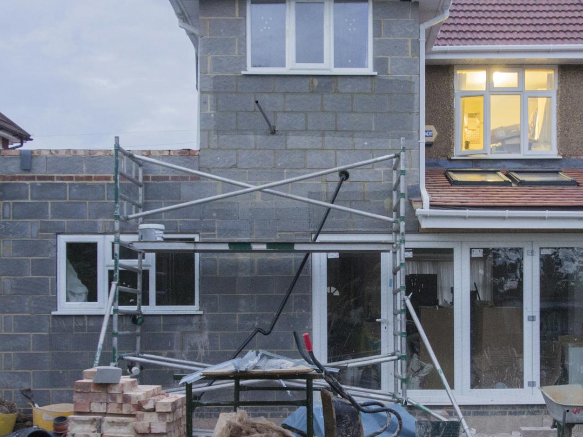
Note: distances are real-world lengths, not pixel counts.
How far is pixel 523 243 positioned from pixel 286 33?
3941 mm

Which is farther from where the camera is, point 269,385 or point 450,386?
point 450,386

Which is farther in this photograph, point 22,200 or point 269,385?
point 22,200

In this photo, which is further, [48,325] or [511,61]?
[511,61]

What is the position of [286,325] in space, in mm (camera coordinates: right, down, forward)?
(-52, 1293, 10170)

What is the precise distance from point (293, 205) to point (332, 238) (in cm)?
62

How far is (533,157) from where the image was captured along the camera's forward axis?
1213 cm

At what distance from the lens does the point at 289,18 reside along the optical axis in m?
10.6

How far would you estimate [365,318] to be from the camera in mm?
10326

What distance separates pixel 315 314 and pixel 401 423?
11.7ft

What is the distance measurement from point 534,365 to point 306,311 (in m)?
3.00

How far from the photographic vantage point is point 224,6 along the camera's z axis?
1064 cm

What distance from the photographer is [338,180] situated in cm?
1028

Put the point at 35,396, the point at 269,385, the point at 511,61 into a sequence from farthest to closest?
the point at 511,61 → the point at 35,396 → the point at 269,385

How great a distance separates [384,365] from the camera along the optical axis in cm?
1022

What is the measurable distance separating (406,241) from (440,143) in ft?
8.07

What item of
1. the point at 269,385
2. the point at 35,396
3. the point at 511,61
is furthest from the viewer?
the point at 511,61

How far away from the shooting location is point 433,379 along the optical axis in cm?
1038

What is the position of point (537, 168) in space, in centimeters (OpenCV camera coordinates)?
(357, -72, 1202)

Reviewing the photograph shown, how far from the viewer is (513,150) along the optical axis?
12284mm

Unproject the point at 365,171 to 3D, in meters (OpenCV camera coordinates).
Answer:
(0.92, -0.57, 10.31)

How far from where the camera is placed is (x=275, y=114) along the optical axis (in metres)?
10.5

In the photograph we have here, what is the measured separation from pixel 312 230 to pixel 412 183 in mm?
1420
